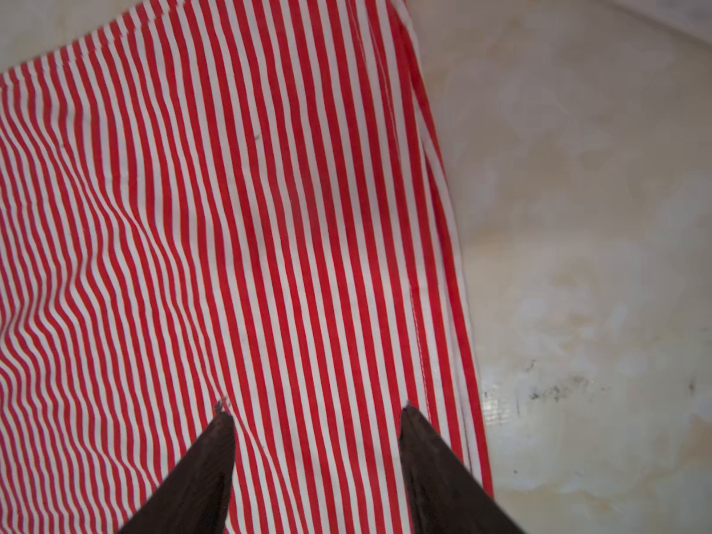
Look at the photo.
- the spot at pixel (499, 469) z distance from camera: 17 centimetres
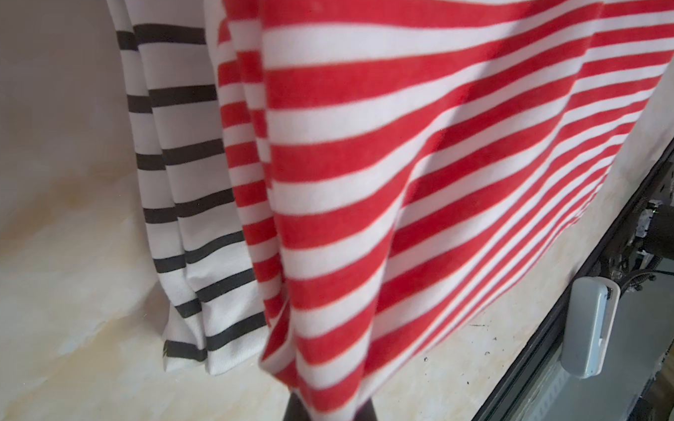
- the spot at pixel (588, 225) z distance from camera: 39 centimetres
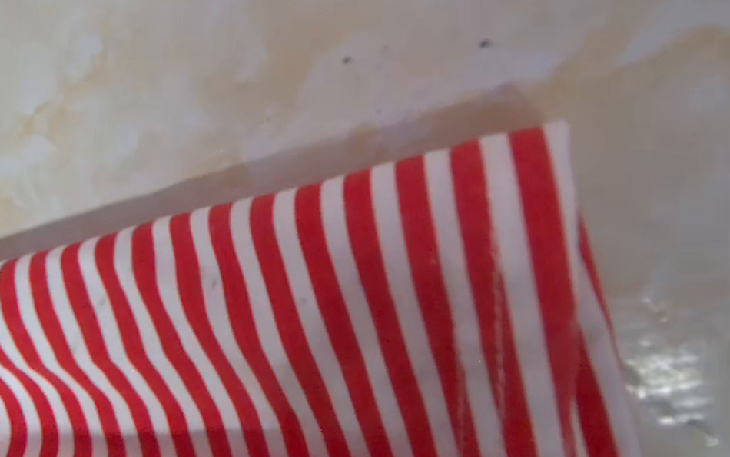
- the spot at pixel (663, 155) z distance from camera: 10 centimetres
